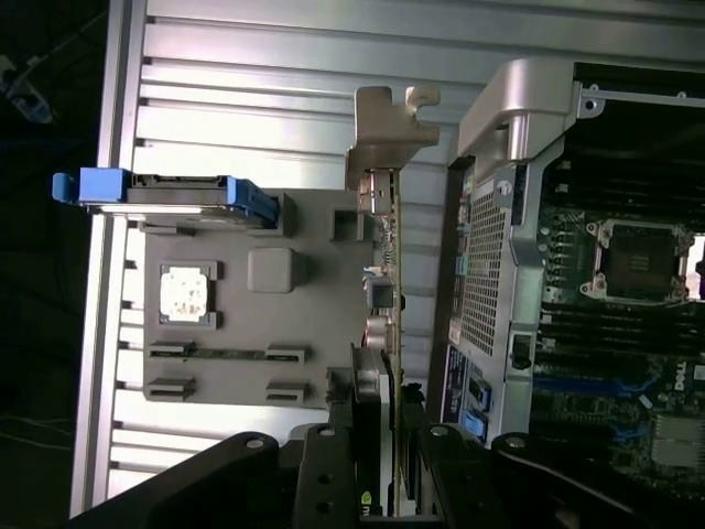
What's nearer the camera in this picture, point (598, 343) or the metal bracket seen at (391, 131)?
the metal bracket seen at (391, 131)

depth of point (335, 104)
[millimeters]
approximately 417 mm

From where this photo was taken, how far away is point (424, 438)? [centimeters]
approximately 10.6 cm

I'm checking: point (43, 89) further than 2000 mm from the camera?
nope

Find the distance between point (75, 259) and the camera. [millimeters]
approximately 1288 mm

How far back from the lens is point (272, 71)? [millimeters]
approximately 417 mm

